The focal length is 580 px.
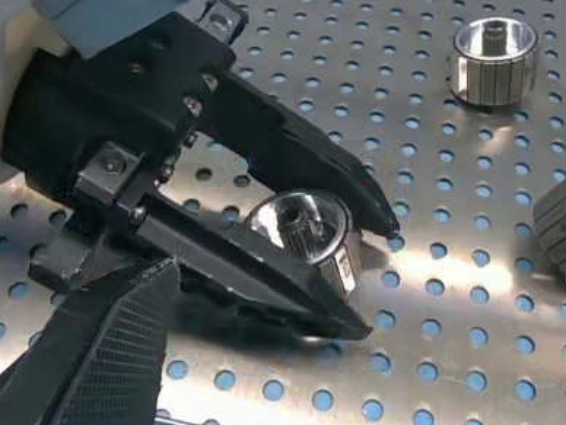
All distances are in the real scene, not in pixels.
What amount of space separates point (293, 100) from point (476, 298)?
4.72 inches

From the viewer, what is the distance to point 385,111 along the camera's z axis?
26.2 cm

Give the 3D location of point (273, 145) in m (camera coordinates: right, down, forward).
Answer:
(-0.003, -0.023, 0.197)

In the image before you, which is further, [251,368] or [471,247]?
[471,247]

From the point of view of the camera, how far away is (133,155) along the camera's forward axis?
0.15m

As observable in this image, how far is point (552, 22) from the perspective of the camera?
0.30 meters

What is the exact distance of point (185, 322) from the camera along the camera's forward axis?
0.647 ft

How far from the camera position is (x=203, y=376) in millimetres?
187

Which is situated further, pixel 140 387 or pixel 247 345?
pixel 247 345

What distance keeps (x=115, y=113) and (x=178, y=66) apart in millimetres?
23

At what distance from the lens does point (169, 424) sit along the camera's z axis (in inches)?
5.83

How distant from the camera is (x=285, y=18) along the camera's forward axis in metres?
0.30

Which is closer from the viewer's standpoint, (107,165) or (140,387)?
(140,387)

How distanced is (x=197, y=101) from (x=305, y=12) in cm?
16.5

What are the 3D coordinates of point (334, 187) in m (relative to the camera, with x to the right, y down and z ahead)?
(0.018, -0.009, 0.202)

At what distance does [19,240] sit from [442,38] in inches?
8.64

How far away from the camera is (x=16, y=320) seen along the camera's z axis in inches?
7.82

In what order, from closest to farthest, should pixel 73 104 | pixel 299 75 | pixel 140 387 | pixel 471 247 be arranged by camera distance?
pixel 140 387, pixel 73 104, pixel 471 247, pixel 299 75

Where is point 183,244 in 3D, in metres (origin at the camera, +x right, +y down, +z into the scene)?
(-0.027, 0.008, 0.158)

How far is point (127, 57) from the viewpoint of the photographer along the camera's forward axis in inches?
6.05

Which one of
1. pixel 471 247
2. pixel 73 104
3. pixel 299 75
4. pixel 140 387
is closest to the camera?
pixel 140 387
